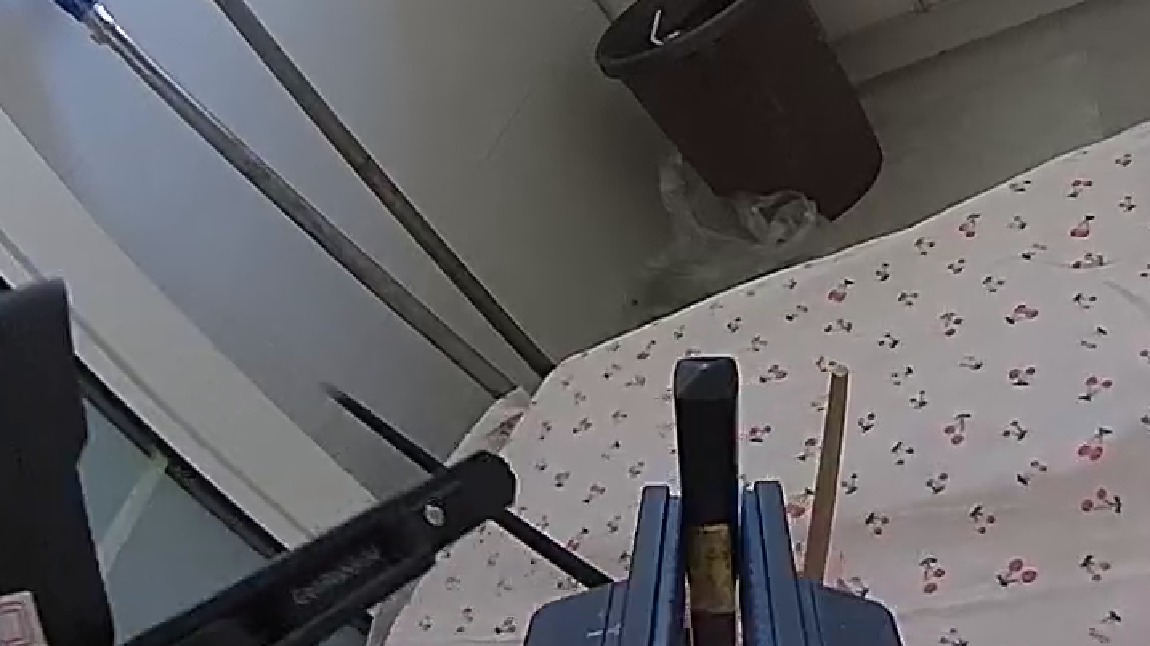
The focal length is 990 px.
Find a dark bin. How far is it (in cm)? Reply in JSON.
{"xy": [725, 53], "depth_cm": 102.2}
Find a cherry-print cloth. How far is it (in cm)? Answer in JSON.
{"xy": [1099, 356], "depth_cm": 44.7}
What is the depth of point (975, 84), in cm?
121.6
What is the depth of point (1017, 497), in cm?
41.7
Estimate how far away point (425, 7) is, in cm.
103.3
